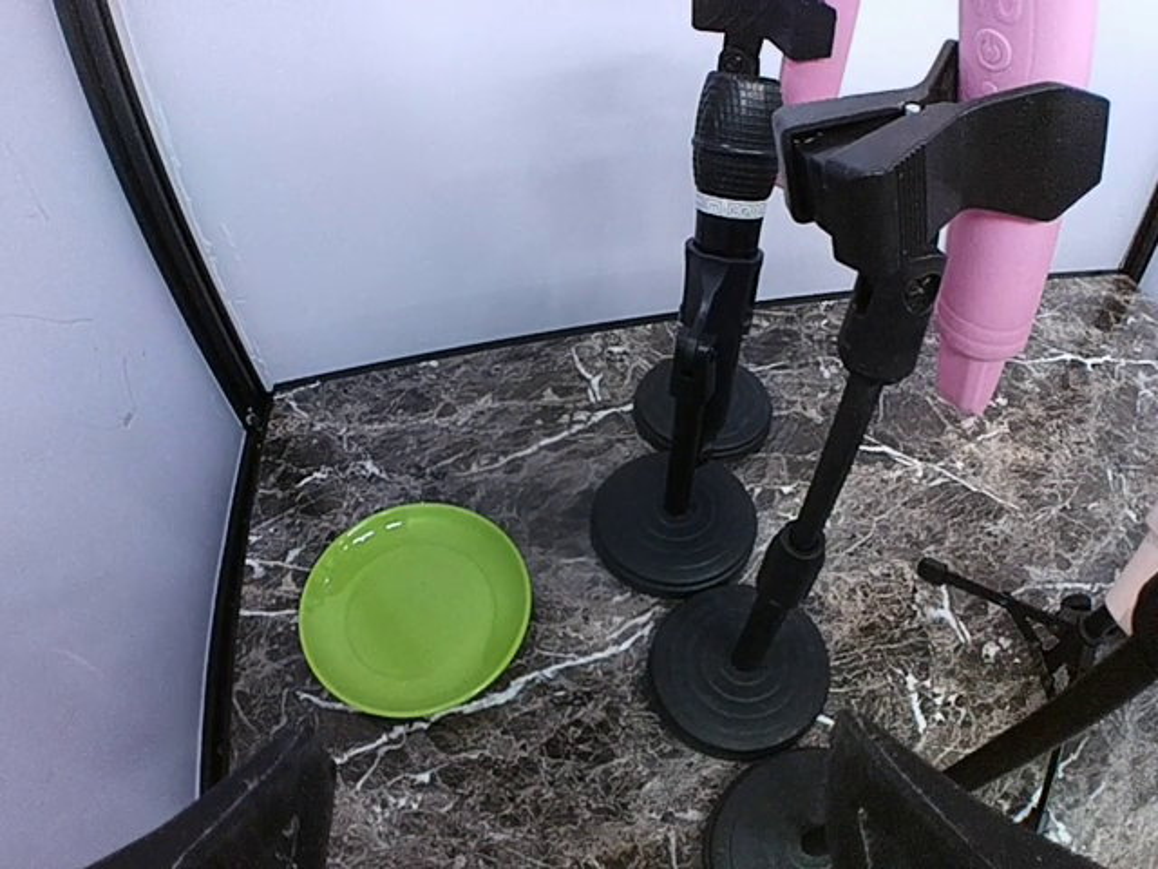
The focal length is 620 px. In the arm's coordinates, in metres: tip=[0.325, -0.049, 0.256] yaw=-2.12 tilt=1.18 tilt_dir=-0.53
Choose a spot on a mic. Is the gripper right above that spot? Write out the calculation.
Mic: at (1019, 44)
Where the gripper would land: (599, 866)
Error right in the picture ≈ 0.098 m
Error up in the picture ≈ 0.094 m
Picture right, in the arm's axes = (cos(yaw), sin(yaw)) = (cos(-2.12), sin(-2.12)) = (-0.522, -0.853)
Picture up, in the arm's axes = (-sin(yaw), cos(yaw)) = (0.853, -0.522)
Move = error right × picture right + error up × picture up = 0.098 × (-0.522, -0.853) + 0.094 × (0.853, -0.522) = (0.029, -0.133) m
Goal = tip + move = (0.325, -0.049) + (0.029, -0.133) = (0.354, -0.182) m
Distance to move = √(0.029² + (-0.133)²) = 0.136 m
Lined up (within 0.02 m)? 0.136 ≥ 0.02, so no
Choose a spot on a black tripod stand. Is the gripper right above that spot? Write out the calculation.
Black tripod stand: at (882, 167)
Where the gripper would land: (599, 866)
Error right in the picture ≈ 0.059 m
Error up in the picture ≈ 0.077 m
Picture right, in the arm's axes = (cos(yaw), sin(yaw)) = (cos(-2.12), sin(-2.12)) = (-0.522, -0.853)
Picture up, in the arm's axes = (-sin(yaw), cos(yaw)) = (0.853, -0.522)
Move = error right × picture right + error up × picture up = 0.059 × (-0.522, -0.853) + 0.077 × (0.853, -0.522) = (0.035, -0.091) m
Goal = tip + move = (0.325, -0.049) + (0.035, -0.091) = (0.360, -0.140) m
Distance to move = √(0.035² + (-0.091)²) = 0.097 m
Lined up (within 0.02 m)? 0.097 ≥ 0.02, so no
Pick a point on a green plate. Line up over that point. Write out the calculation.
Green plate: at (417, 601)
Where the gripper would land: (599, 866)
Error right in the picture ≈ -0.112 m
Error up in the picture ≈ 0.161 m
Picture right, in the arm's axes = (cos(yaw), sin(yaw)) = (cos(-2.12), sin(-2.12)) = (-0.522, -0.853)
Picture up, in the arm's axes = (-sin(yaw), cos(yaw)) = (0.853, -0.522)
Move = error right × picture right + error up × picture up = -0.112 × (-0.522, -0.853) + 0.161 × (0.853, -0.522) = (0.196, 0.011) m
Goal = tip + move = (0.325, -0.049) + (0.196, 0.011) = (0.521, -0.038) m
Distance to move = √(0.196² + 0.011²) = 0.196 m
Lined up before moving (within 0.02 m)? 0.196 ≥ 0.02, so no
